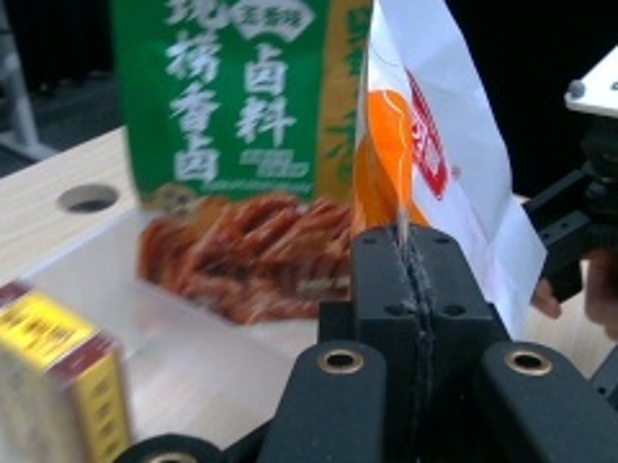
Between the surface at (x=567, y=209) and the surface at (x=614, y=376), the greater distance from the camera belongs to the surface at (x=567, y=209).
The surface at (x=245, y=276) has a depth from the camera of 34.1 cm.
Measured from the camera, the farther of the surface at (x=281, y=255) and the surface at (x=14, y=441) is the surface at (x=281, y=255).
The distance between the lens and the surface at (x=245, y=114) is 29.2 cm.
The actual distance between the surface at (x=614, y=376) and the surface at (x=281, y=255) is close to 19.8 cm.
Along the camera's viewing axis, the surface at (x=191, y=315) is 30.5 cm out.
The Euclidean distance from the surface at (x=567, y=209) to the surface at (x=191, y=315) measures 20.2 cm.
